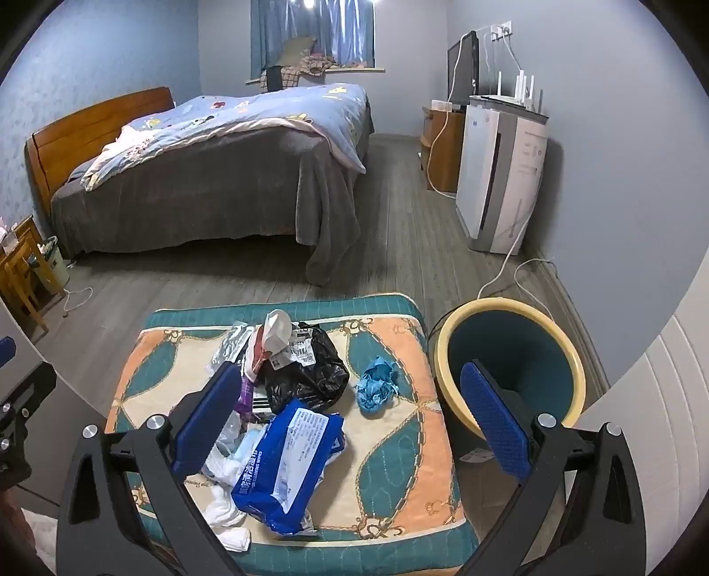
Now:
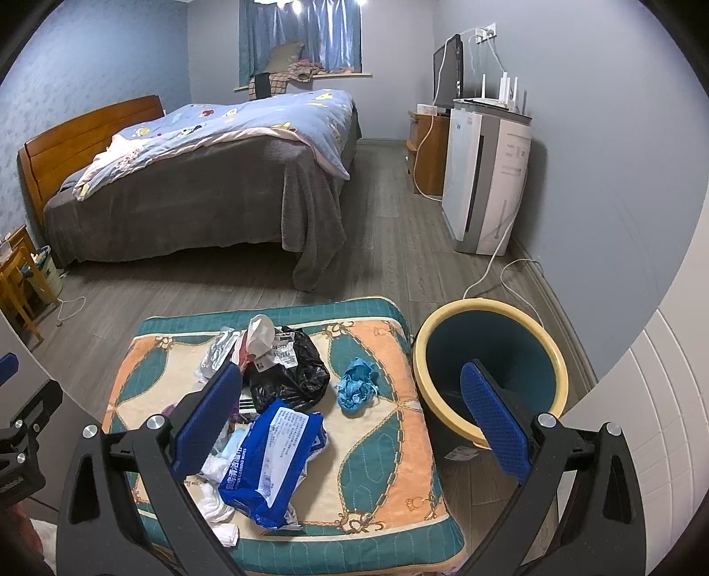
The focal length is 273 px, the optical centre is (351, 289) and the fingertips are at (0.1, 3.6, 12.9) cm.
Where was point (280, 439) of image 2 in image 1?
[299, 442]
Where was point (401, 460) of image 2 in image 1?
[421, 462]
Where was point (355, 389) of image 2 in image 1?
[376, 389]
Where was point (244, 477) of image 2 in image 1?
[260, 481]
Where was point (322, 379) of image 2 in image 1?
[341, 378]
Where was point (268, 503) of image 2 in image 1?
[284, 508]
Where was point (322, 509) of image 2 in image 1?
[339, 512]
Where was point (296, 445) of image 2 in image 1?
[315, 447]
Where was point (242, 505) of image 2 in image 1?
[256, 511]
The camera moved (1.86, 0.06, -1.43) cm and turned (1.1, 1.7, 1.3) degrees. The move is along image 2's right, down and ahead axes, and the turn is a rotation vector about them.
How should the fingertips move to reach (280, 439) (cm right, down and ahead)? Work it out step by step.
Match in image 1: (299, 442)
Lens distortion: too large to triangulate
Estimated depth: about 24.3 cm
Right of the camera: about -7.2 cm
Down from the camera: about 15.4 cm
From the fingertips = (right, down, depth) - fingertips = (-7.2, 15.4, 24.3) - (0.1, 3.6, 12.9) = (-7.3, 11.8, 11.4) cm
Between the fingers? no
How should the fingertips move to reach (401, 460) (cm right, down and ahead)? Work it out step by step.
Match in image 1: (421, 462)
Lens distortion: too large to triangulate
Estimated depth: about 27.2 cm
Right of the camera: about 5.9 cm
Down from the camera: about 20.0 cm
From the fingertips = (right, down, depth) - fingertips = (5.9, 20.0, 27.2) - (0.1, 3.6, 12.9) = (5.8, 16.4, 14.3) cm
Between the fingers? no
